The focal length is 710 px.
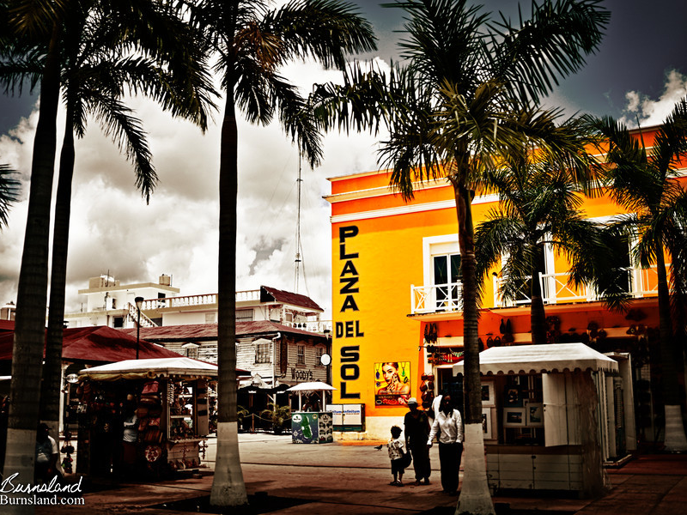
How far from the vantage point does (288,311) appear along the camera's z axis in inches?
1964

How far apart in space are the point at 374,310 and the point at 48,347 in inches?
562

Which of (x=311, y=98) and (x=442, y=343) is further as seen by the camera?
(x=442, y=343)

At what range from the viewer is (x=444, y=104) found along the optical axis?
973 centimetres

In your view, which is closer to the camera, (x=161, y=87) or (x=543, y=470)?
(x=543, y=470)

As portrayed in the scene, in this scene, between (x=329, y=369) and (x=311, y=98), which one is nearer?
(x=311, y=98)

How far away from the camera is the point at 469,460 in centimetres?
915

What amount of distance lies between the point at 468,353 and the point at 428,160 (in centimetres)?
285

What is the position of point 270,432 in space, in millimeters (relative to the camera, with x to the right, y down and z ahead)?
(-3903, 9291, 37553)

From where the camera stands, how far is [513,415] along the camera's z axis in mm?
11594

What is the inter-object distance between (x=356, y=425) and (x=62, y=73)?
15.6 meters

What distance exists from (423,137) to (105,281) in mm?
67049

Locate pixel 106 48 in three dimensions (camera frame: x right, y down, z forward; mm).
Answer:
(-4293, -3795, 12836)

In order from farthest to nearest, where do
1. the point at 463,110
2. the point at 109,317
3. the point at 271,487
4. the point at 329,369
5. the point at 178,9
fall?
the point at 109,317 > the point at 329,369 > the point at 271,487 > the point at 178,9 > the point at 463,110

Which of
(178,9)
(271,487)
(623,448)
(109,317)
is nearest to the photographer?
(178,9)

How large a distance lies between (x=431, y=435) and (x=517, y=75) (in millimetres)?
5875

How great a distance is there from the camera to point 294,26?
1133cm

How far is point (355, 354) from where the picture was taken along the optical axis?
24.9 meters

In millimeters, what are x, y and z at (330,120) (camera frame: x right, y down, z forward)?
(-199, -2054, 10587)

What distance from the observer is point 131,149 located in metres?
14.9

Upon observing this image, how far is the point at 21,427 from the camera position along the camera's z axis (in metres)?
7.57

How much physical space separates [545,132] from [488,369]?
386 cm

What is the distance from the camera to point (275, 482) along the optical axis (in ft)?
44.5
